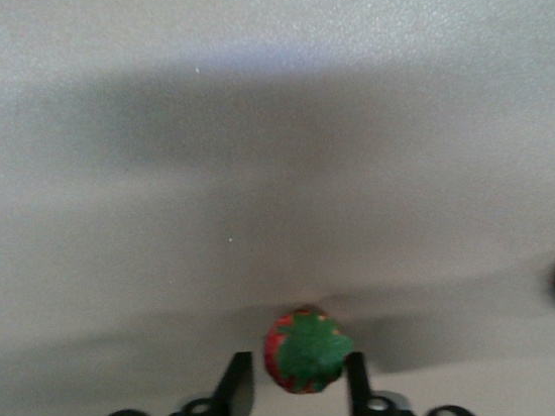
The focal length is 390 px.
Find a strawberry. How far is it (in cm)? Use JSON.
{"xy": [307, 348], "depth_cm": 13.8}
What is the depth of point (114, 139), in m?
0.13
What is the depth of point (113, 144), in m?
0.13
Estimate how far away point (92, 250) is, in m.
0.15
